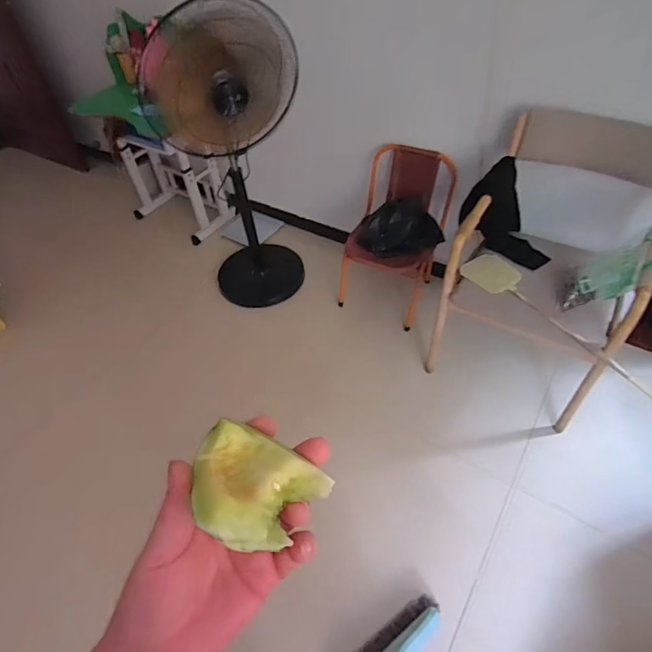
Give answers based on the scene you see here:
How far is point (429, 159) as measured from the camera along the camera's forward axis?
1636mm

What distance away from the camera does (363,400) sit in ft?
6.099

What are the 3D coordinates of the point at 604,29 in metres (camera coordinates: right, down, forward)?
(1.110, -1.184, 1.746)

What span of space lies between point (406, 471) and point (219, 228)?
1.572 m

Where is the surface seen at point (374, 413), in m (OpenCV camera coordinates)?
(0.201, 0.365, 1.820)

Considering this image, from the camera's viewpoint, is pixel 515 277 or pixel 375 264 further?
pixel 375 264

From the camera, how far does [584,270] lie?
131.0cm

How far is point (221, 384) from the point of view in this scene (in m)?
2.117

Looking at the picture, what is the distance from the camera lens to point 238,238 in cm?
235.9

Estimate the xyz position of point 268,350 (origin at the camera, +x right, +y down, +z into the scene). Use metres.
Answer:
(-0.272, 0.117, 2.087)

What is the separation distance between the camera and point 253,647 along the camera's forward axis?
1.230 m

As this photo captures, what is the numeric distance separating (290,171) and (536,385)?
151.3 cm

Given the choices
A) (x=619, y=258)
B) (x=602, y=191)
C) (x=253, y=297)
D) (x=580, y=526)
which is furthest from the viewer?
(x=253, y=297)

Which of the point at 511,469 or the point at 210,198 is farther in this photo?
the point at 210,198

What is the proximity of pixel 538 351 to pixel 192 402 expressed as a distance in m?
1.573

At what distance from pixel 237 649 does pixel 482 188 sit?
1.618 meters

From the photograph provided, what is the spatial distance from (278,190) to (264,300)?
23.54 inches

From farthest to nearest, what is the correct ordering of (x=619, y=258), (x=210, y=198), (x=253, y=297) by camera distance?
1. (x=210, y=198)
2. (x=253, y=297)
3. (x=619, y=258)

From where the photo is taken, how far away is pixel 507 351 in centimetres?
149.1

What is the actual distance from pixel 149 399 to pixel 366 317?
1.206 meters

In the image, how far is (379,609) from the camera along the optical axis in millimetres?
1238

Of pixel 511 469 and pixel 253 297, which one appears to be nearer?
pixel 511 469

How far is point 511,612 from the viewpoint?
134.4cm
